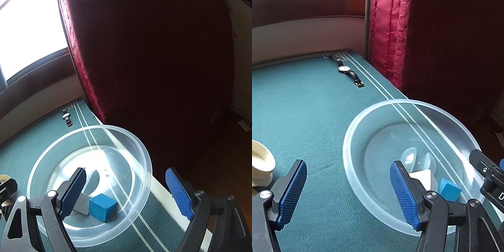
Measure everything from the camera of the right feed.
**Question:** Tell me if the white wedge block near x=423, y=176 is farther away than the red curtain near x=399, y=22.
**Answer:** No

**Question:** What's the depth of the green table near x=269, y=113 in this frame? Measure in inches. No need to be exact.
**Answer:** 10 in

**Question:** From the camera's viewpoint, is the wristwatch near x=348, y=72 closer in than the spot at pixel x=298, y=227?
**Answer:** No

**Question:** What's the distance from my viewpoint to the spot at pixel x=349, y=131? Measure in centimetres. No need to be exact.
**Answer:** 21 cm

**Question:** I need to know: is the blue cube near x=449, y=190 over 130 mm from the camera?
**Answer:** Yes

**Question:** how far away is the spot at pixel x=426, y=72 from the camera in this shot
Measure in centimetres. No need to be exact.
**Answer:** 40 cm

